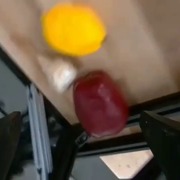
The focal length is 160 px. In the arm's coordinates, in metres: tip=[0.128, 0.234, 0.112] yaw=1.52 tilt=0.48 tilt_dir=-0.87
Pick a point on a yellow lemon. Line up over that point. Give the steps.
Yellow lemon: pixel (74, 29)
Spot straight below the gripper: (113, 45)
Error right in the picture ~ -0.037 m
Error up in the picture ~ 0.029 m
Picture right, in the arm's axes = (cos(yaw), sin(yaw)) = (cos(1.52), sin(1.52)) = (0.051, 0.999)
Picture up, in the arm's axes = (-sin(yaw), cos(yaw)) = (-0.999, 0.051)
Move = error right * picture right + error up * picture up = -0.037 * (0.051, 0.999) + 0.029 * (-0.999, 0.051) = (-0.031, -0.035) m
Goal = tip + move = (0.128, 0.234) + (-0.031, -0.035) = (0.097, 0.199) m
Length of the move = sqrt((-0.031)**2 + (-0.035)**2) = 0.047 m
Lined up already (within 0.02 m)? 0.047 >= 0.02, so no
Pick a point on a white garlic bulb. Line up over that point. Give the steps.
White garlic bulb: pixel (61, 74)
Spot straight below the gripper: (113, 45)
Error right in the picture ~ -0.054 m
Error up in the picture ~ -0.032 m
Picture right, in the arm's axes = (cos(yaw), sin(yaw)) = (cos(1.52), sin(1.52)) = (0.051, 0.999)
Picture up, in the arm's axes = (-sin(yaw), cos(yaw)) = (-0.999, 0.051)
Move = error right * picture right + error up * picture up = -0.054 * (0.051, 0.999) + (-0.032) * (-0.999, 0.051) = (0.029, -0.056) m
Goal = tip + move = (0.128, 0.234) + (0.029, -0.056) = (0.157, 0.178) m
Length of the move = sqrt(0.029**2 + (-0.056)**2) = 0.063 m
Lined up already (within 0.02 m)? 0.063 >= 0.02, so no
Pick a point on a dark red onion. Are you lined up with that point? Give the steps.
Dark red onion: pixel (100, 104)
Spot straight below the gripper: (113, 45)
Error right in the picture ~ 0.001 m
Error up in the picture ~ -0.061 m
Picture right, in the arm's axes = (cos(yaw), sin(yaw)) = (cos(1.52), sin(1.52)) = (0.051, 0.999)
Picture up, in the arm's axes = (-sin(yaw), cos(yaw)) = (-0.999, 0.051)
Move = error right * picture right + error up * picture up = 0.001 * (0.051, 0.999) + (-0.061) * (-0.999, 0.051) = (0.061, -0.002) m
Goal = tip + move = (0.128, 0.234) + (0.061, -0.002) = (0.189, 0.232) m
Length of the move = sqrt(0.061**2 + (-0.002)**2) = 0.061 m
Lined up (within 0.02 m)? 0.061 >= 0.02, so no
